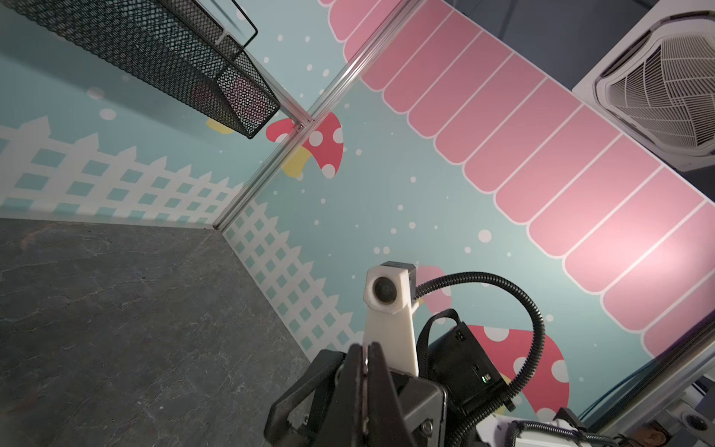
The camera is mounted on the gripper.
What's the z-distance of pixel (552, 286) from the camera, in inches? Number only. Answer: 23.3
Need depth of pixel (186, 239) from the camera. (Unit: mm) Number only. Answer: 649
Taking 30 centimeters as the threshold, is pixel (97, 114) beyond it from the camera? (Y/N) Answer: Y
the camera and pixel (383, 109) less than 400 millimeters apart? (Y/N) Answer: N
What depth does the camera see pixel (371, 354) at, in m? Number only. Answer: 0.089
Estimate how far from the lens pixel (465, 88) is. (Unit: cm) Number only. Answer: 67.6
